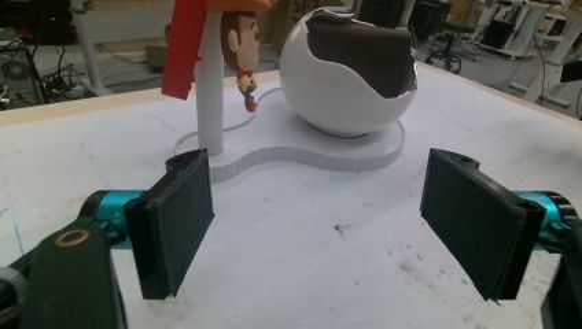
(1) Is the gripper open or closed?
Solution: The gripper is open.
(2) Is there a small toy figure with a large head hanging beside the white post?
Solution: Yes, a small toy figure hangs beside the white post.
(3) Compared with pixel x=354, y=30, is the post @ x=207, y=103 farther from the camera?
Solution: No
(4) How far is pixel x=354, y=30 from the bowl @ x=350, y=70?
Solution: 0.051 m
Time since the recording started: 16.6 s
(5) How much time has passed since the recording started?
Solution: 16.6 seconds
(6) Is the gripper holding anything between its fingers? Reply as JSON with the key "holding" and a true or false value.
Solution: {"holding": false}
